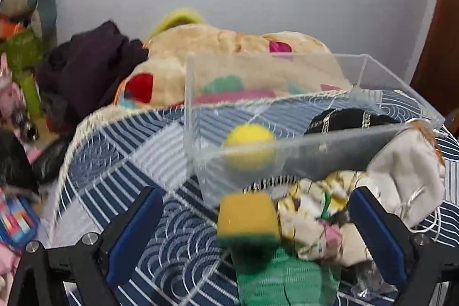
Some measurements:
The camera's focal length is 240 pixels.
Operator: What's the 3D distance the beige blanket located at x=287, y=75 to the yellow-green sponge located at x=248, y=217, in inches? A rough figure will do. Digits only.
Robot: 9
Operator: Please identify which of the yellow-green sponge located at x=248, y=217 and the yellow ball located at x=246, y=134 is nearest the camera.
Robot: yellow-green sponge
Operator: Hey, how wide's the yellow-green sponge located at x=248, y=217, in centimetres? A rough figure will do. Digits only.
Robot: 3
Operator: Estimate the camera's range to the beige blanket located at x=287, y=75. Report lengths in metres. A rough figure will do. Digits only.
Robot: 0.31
